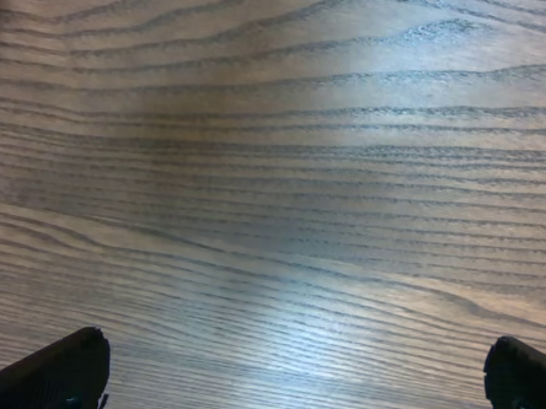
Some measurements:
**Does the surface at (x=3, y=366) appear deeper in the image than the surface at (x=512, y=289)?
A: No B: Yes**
B

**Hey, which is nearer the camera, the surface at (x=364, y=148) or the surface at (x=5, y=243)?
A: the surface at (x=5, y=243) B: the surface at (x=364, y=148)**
B

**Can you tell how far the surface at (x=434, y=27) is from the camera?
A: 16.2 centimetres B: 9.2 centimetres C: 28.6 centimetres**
A

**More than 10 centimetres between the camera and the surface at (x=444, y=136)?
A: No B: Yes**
B

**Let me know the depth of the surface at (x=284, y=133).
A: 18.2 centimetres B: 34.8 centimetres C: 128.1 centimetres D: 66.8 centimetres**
A

